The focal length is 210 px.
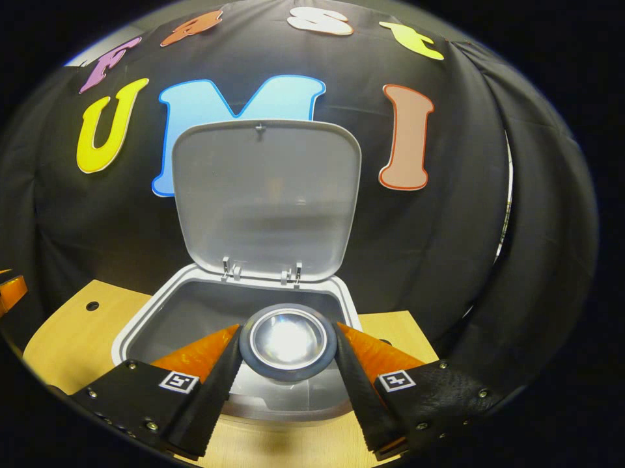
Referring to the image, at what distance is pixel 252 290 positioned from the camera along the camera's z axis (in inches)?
9.48

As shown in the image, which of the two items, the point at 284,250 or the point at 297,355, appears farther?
the point at 284,250

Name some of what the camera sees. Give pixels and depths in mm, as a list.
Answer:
- pop can (288,338): 115 mm

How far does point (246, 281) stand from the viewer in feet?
0.780

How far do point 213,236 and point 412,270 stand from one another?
51.7 cm

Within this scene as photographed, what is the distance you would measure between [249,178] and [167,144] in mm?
288

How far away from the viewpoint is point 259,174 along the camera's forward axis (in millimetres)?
183

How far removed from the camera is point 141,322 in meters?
0.123

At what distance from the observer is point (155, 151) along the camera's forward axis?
0.304 metres

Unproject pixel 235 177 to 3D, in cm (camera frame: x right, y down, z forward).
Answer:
(-7.2, -6.2, 18.3)

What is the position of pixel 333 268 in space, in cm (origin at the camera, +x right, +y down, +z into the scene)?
(2.5, 4.6, 24.0)

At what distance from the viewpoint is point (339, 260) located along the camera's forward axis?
0.770 ft

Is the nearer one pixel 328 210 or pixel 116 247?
pixel 328 210

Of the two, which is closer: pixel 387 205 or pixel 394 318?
pixel 387 205

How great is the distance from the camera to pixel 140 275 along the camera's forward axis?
41.0cm

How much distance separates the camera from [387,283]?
21.14 inches

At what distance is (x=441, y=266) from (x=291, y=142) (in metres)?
0.557

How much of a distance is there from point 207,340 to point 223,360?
26 millimetres
